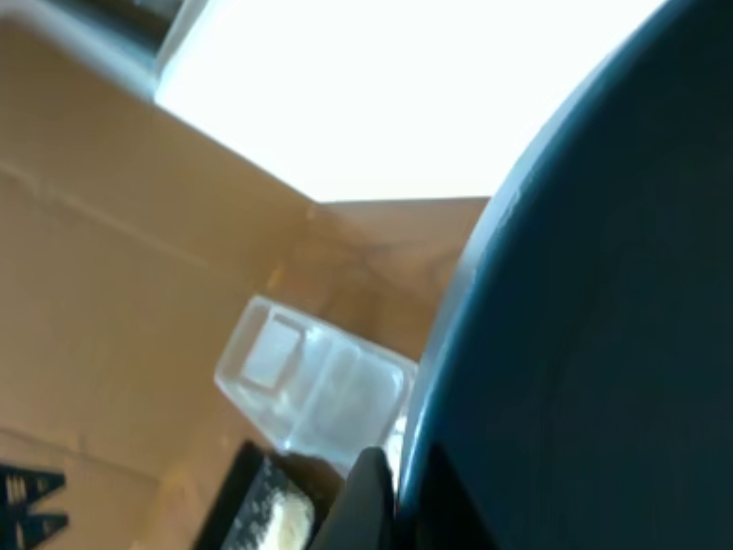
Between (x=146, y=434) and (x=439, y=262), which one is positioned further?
(x=146, y=434)

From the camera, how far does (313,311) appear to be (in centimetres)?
96.6

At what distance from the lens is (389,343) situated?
28.78 inches

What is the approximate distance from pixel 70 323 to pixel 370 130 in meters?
0.67

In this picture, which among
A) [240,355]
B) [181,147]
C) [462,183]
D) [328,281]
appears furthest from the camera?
[181,147]

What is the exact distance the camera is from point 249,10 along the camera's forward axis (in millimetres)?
582

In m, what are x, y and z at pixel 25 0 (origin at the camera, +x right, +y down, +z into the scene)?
(-0.545, -0.439, 0.991)

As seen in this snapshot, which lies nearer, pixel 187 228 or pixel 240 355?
pixel 240 355

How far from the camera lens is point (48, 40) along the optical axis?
1.01m

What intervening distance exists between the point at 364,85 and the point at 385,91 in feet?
0.08

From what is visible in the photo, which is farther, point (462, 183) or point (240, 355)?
point (240, 355)

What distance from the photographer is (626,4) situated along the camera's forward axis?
1.075 ft

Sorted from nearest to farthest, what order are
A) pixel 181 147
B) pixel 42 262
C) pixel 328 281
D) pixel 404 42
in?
pixel 404 42 < pixel 328 281 < pixel 42 262 < pixel 181 147

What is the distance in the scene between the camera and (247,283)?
1.19 meters

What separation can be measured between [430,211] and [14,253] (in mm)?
698

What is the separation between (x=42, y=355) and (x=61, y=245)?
7.39 inches

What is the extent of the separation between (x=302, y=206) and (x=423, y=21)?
78.8 centimetres

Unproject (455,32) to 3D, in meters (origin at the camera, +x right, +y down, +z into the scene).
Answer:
(0.064, -0.175, 0.438)

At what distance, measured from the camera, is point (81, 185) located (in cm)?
105.2

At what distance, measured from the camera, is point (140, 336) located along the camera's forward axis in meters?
1.11

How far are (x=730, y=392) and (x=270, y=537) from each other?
697 millimetres

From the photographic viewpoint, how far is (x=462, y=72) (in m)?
0.48

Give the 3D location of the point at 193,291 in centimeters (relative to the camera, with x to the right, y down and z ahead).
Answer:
(-31.9, 3.0, 114.6)
